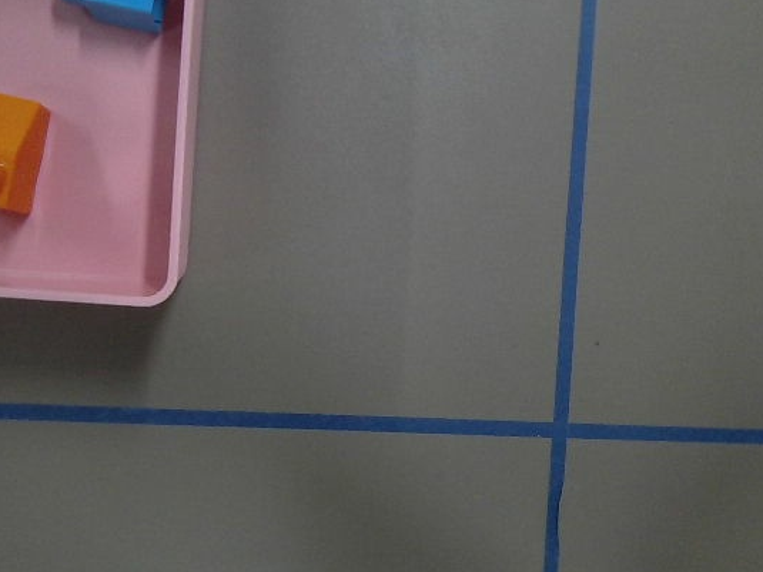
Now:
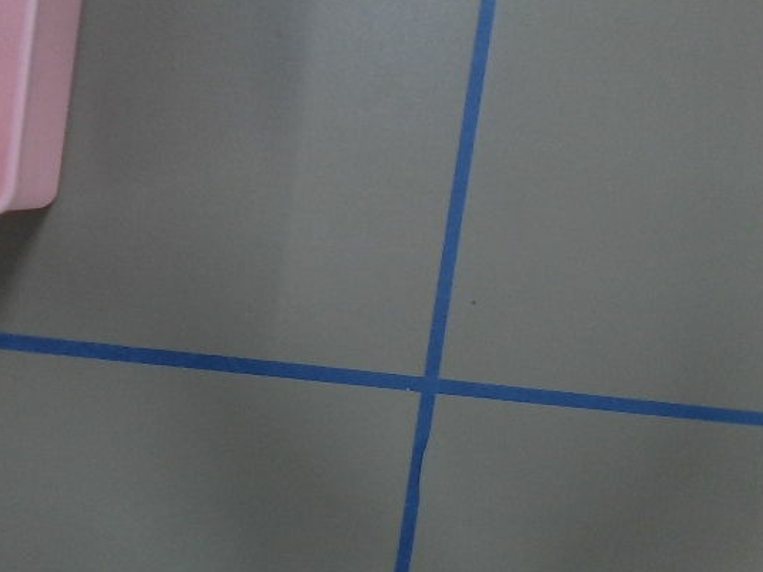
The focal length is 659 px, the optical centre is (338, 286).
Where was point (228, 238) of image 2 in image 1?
[352, 299]
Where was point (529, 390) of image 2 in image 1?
[660, 427]
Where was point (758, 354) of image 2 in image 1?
out of view
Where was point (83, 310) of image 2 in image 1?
[217, 380]
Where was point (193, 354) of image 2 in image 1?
[325, 416]
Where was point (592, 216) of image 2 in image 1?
[707, 247]
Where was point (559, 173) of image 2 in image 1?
[671, 207]
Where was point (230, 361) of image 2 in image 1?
[361, 420]
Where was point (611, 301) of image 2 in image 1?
[734, 331]
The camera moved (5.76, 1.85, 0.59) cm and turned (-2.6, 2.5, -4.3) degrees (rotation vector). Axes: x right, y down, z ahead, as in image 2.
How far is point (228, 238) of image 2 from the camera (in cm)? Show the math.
In image 1: (352, 299)
Lens distortion: small
With the camera's turn undone = (352, 299) rotated by (2.6, -2.5, 4.3) degrees = (323, 269)
Disparity in x = 323 - 228 = 95 px
Pixels from centre = 323 - 338 = -15 px
Depth = (focal length * move right - pixels from centre * move ahead) / disparity = (659 * 5.76 - (-15) * 0.59) / 95 = (3795.84 - (-8.85)) / 95 = 3804.69 / 95 = 40.0 cm
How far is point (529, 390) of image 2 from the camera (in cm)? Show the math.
In image 1: (660, 427)
Lens distortion: small
With the camera's turn undone = (660, 427) rotated by (2.6, -2.5, 4.3) degrees = (612, 416)
Disparity in x = 612 - 529 = 83 px
Pixels from centre = 612 - 338 = 274 px
Depth = (focal length * move right - pixels from centre * move ahead) / disparity = (659 * 5.76 - 274 * 0.59) / 83 = (3795.84 - 161.66) / 83 = 3634.18 / 83 = 43.8 cm
